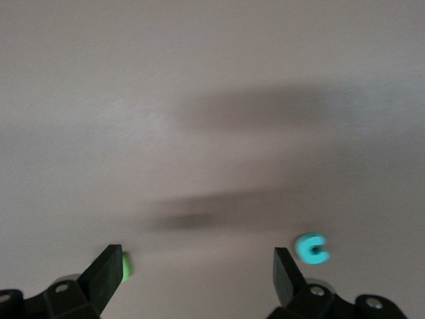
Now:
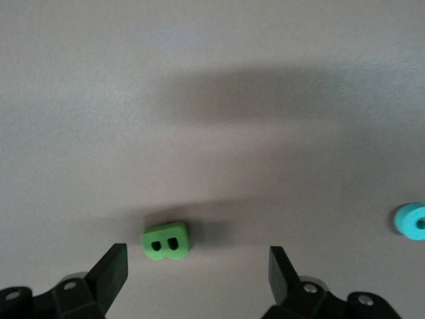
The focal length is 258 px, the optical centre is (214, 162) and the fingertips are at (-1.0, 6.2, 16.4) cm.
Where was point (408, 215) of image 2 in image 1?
[304, 243]
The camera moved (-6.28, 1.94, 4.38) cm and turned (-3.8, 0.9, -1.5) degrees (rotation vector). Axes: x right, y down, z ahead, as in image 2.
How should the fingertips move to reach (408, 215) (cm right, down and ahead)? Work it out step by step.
Same point in image 1: (304, 243)
Lens distortion: small
Corrected for the turn = (304, 243) rotated by (3.8, -0.9, 1.5) degrees = (296, 226)
Disparity in x = 296 − 408 = -112 px
Pixels from centre = 296 − 214 = 82 px
Depth = (focal length × move right − pixels from centre × move ahead) / disparity = (258 × (-6.28) − 82 × 4.38) / (-112) = (-1620.24 − 359.16) / (-112) = -1979.4 / (-112) = 17.7 cm
Right of the camera = (x − centre x) × depth / focal length = (408 − 214) × 17.7 / 258 = 13.3 cm
Down from the camera = (y − centre y) × depth / focal length = (215 − 162) × 17.7 / 258 = 3.6 cm
Offset = (right, down, depth) − fingertips = (13.3, 3.6, 17.7) − (-1.0, 6.2, 16.4) = (14.3, -2.6, 1.3) cm
Is that point where the fingertips would close? no
